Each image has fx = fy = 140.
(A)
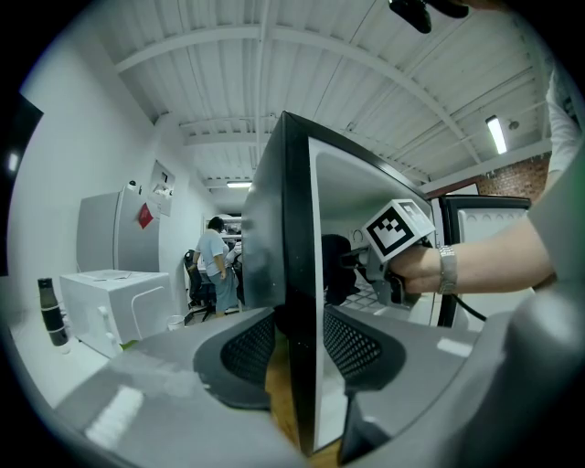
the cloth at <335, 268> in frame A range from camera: 0.279 m.
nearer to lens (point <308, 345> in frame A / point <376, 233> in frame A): Point <308, 345> in frame A.
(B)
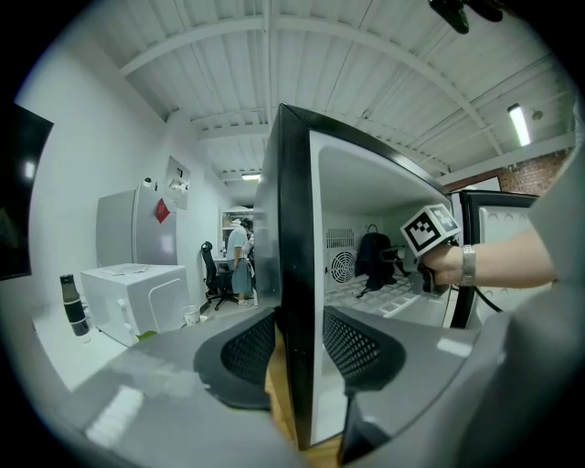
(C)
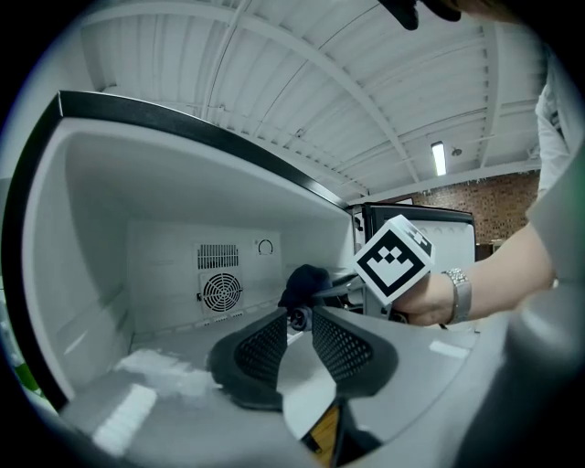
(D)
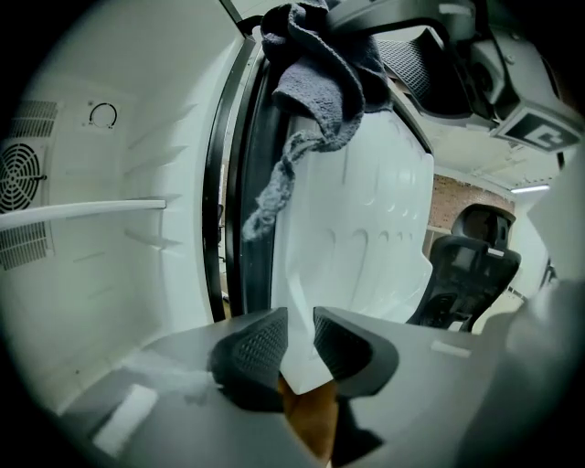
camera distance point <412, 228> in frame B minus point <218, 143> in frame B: -1.885 m.
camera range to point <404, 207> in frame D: 0.210 m.
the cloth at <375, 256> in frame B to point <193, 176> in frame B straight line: 2.623 m.
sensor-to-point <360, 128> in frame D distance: 0.130 m.
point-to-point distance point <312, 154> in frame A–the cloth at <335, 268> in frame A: 0.232 m.
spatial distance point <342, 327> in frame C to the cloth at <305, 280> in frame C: 0.159 m.
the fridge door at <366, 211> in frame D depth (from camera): 0.162 m.
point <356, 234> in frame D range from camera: 0.161 m.
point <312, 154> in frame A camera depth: 0.098 m.
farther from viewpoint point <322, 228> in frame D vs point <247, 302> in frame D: Point <322, 228> in frame D.
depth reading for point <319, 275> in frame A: 0.090 m.
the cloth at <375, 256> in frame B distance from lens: 0.312 m.
